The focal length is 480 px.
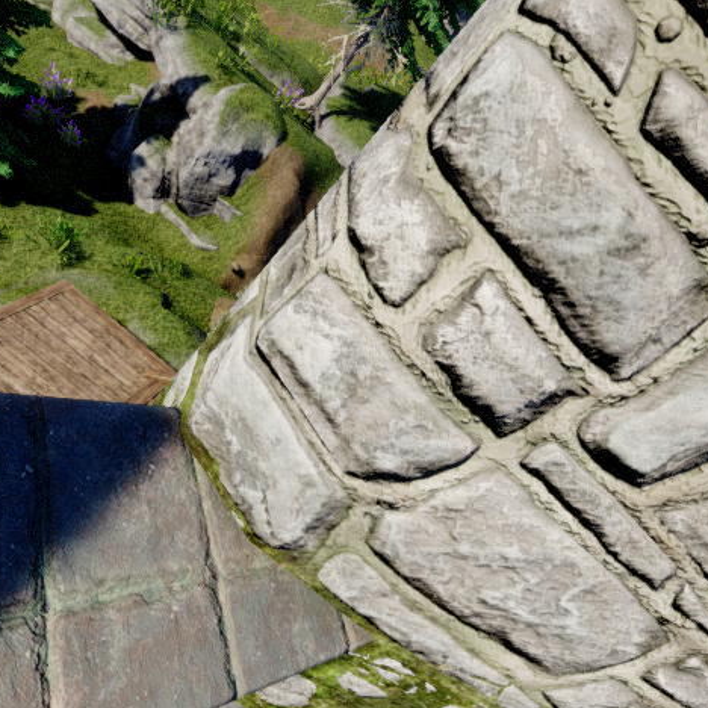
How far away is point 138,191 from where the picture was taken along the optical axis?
38.2 ft

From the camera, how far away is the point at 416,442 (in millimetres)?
1266

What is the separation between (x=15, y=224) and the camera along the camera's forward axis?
10.1 m

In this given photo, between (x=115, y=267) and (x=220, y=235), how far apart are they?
2.55 m

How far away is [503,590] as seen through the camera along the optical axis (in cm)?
144

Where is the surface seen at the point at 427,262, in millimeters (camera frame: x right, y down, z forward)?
(177, -213, 1154)

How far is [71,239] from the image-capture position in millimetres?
10370

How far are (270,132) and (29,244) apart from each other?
220 inches

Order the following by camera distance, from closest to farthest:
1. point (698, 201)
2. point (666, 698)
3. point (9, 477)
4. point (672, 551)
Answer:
point (698, 201) < point (672, 551) < point (9, 477) < point (666, 698)

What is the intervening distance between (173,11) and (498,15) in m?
14.7

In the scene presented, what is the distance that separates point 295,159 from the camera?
12047mm

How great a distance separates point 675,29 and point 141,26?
15.9 meters

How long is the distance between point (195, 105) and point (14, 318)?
6.90m

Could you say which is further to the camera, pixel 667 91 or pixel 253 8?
pixel 253 8

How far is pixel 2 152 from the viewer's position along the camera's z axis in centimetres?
969

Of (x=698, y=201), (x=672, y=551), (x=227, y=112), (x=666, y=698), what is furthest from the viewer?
(x=227, y=112)

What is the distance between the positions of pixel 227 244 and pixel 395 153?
11.3 m

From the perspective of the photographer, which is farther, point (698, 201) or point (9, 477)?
point (9, 477)

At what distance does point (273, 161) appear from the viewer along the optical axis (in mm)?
11898

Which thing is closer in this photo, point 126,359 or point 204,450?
point 204,450

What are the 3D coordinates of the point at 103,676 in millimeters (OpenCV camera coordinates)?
(-605, 788, 1173)

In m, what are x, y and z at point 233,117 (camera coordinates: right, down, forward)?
(-2.60, -5.16, 11.28)

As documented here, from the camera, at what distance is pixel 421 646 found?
1681mm
